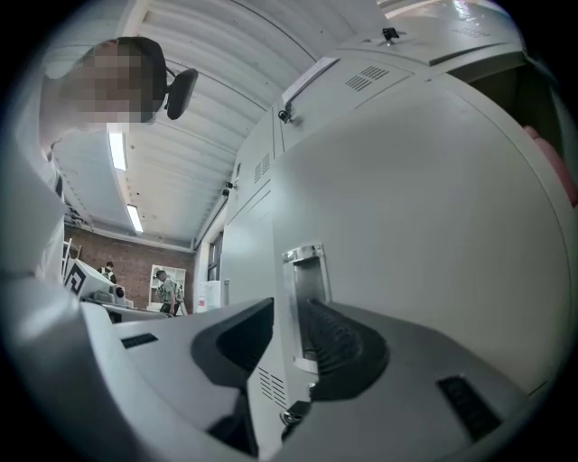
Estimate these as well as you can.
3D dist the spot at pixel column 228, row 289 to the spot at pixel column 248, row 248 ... 14.1 cm
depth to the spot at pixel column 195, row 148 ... 141.9 cm
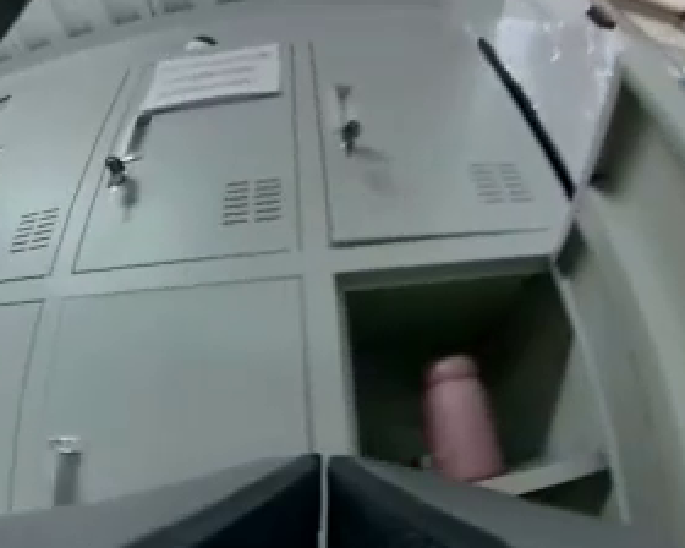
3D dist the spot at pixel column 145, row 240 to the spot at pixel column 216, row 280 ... 10.4 cm
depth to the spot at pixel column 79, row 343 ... 31.8 cm
